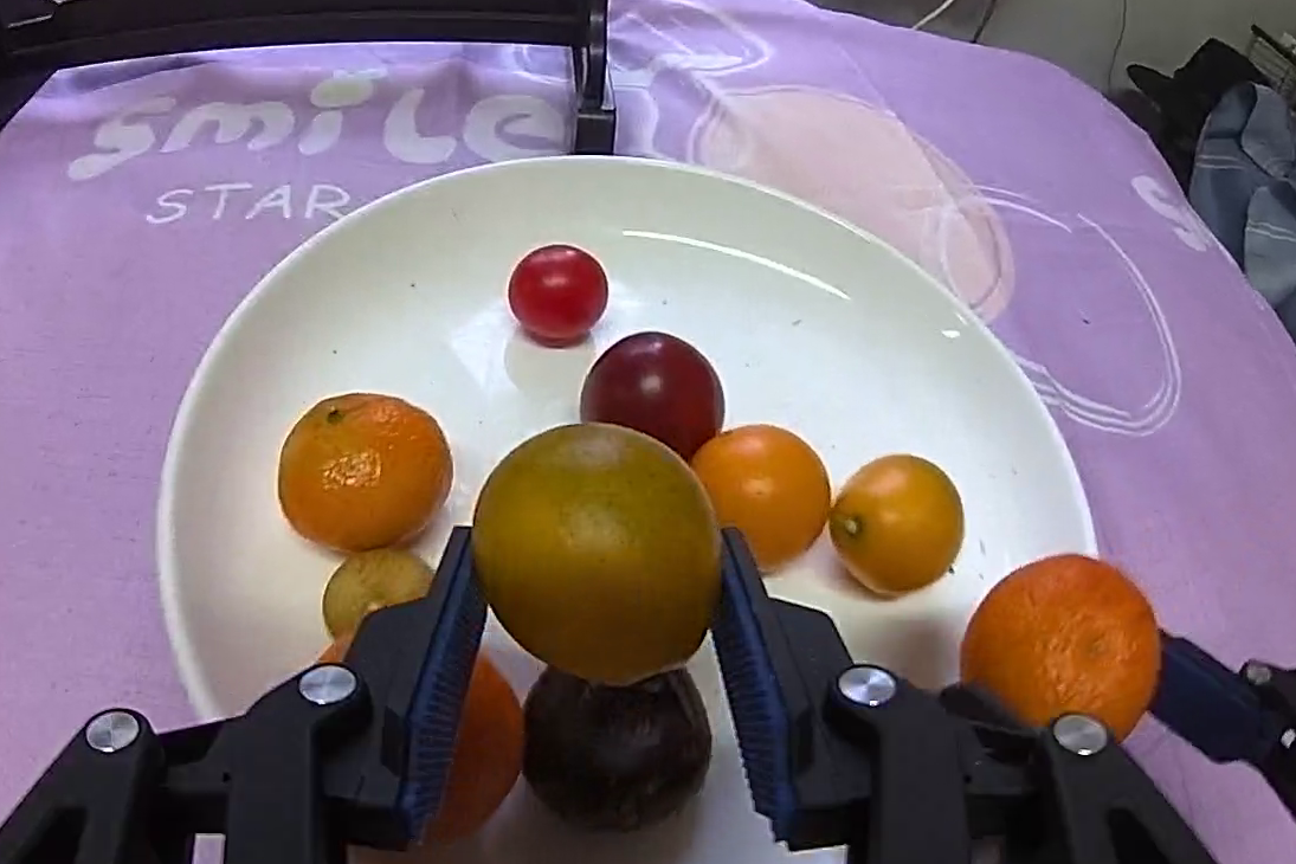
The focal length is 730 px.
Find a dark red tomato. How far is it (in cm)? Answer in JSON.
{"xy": [555, 292], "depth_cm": 21.9}
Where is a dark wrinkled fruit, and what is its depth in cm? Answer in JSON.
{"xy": [614, 758], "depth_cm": 13.1}
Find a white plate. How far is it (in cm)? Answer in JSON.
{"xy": [825, 335], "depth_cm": 24.8}
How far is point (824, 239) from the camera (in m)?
0.255
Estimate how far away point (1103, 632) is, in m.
0.111
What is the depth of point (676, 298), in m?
0.251
